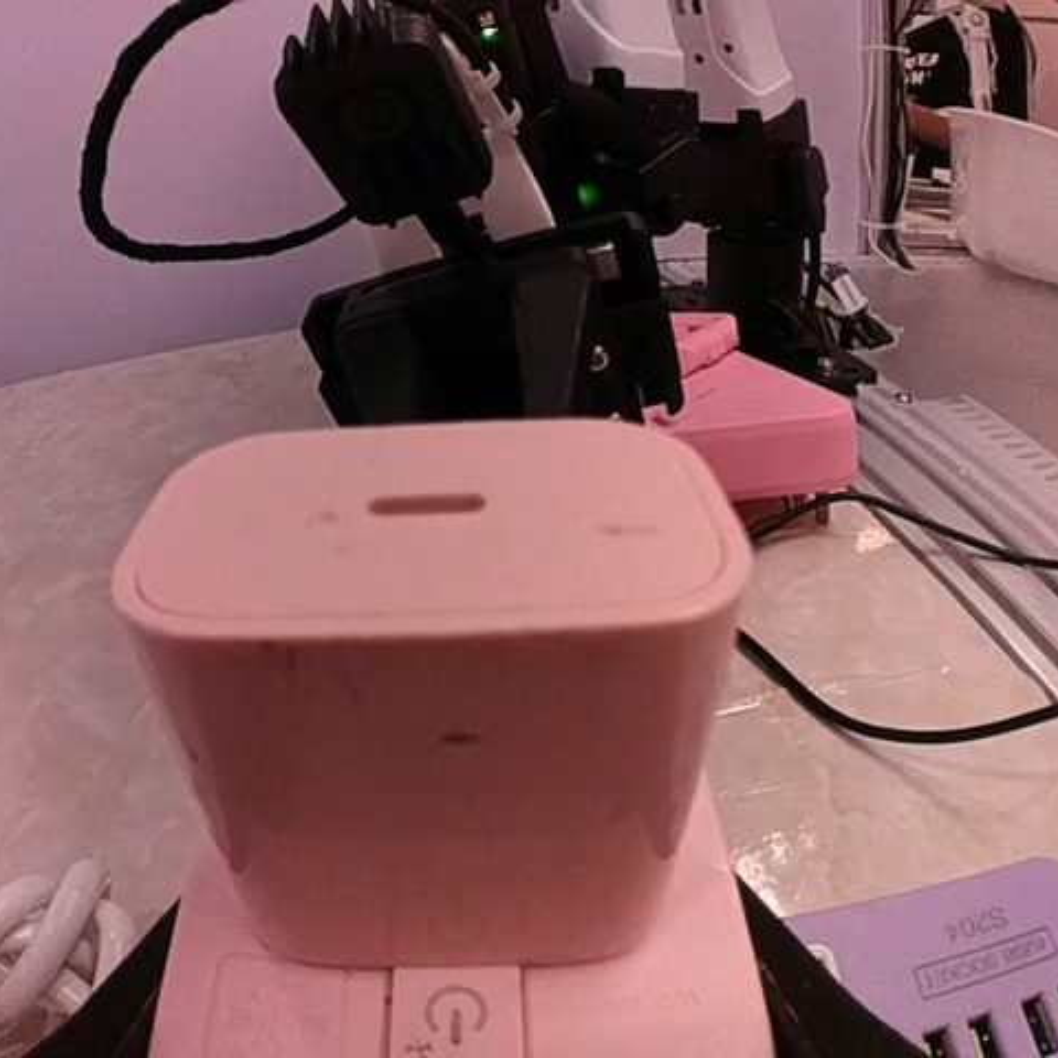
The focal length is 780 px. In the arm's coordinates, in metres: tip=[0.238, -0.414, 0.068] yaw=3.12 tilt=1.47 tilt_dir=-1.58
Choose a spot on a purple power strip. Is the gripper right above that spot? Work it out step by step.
Purple power strip: at (997, 964)
Spot straight below the gripper: (456, 915)
Offset right in the image ≈ 0.094 m
Offset up in the image ≈ -0.010 m
Image right, in the arm's axes = (cos(yaw), sin(yaw)) = (cos(3.12), sin(3.12)) = (-1.000, 0.022)
Image up, in the arm's axes = (-sin(yaw), cos(yaw)) = (-0.022, -1.000)
Move = offset right × image right + offset up × image up = 0.094 × (-1.000, 0.022) + (-0.010) × (-0.022, -1.000) = (-0.094, 0.012) m
Goal = tip + move = (0.238, -0.414) + (-0.094, 0.012) = (0.144, -0.402) m
Length of the move = √((-0.094)² + 0.012²) = 0.095 m
Lined up (within 0.02 m)? 0.095 ≥ 0.02, so no
